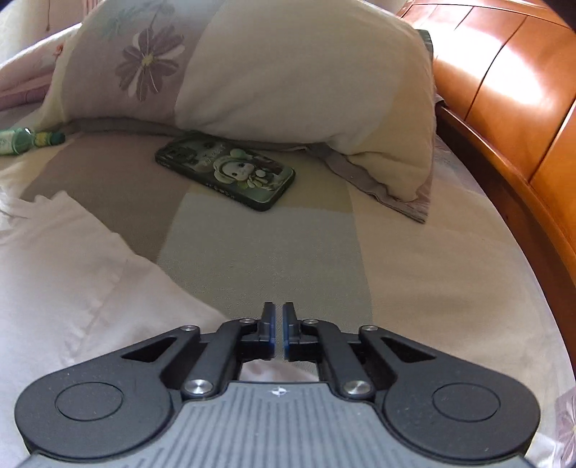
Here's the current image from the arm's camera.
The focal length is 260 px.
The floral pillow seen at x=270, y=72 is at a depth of 26 centimeters.
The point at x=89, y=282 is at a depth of 17 centimeters.
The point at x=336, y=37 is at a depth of 24 centimeters.
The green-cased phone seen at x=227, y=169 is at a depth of 28 centimeters.
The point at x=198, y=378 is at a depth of 6 centimeters.
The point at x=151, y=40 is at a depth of 24 centimeters.
